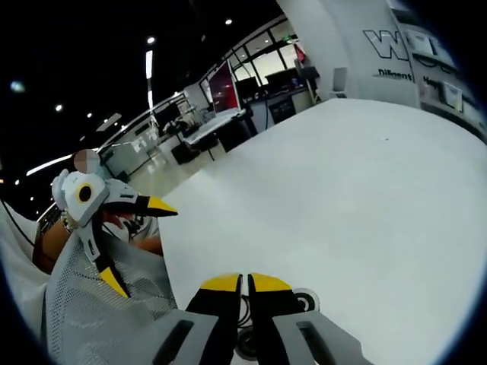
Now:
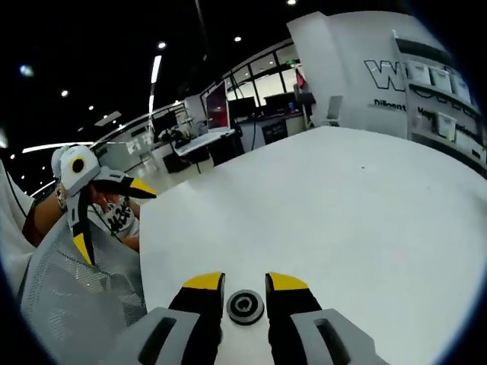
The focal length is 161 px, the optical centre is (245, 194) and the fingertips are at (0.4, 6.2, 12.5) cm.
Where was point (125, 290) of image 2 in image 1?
[152, 296]
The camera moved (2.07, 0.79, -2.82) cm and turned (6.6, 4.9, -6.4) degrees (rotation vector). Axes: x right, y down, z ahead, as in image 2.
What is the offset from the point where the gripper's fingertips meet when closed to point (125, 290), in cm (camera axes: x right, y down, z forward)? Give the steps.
In image 1: (152, 296)
Lens distortion: too large to triangulate
Depth ≈ 18.3 cm
Right of the camera ≈ -20.9 cm
Down from the camera ≈ 16.7 cm
Offset = (right, down, depth) - fingertips = (-20.9, 16.7, 18.3) - (0.4, 6.2, 12.5) = (-21.3, 10.5, 5.8) cm
If I closed now, would that point be between the fingertips? no
